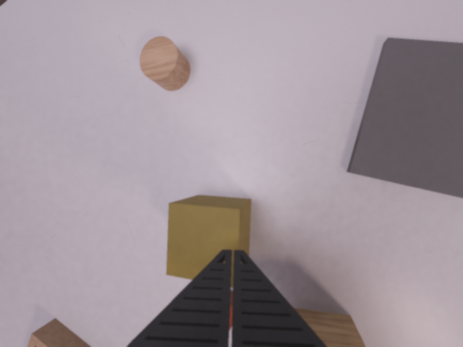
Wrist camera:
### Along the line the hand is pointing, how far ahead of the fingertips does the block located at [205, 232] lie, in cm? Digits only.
1.7

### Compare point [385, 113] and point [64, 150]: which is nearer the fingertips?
point [385, 113]

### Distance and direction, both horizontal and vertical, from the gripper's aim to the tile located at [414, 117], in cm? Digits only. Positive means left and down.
[-11.1, -5.6]

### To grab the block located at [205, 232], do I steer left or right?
left

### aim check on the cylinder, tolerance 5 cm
no

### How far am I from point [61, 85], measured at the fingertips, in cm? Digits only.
23.9

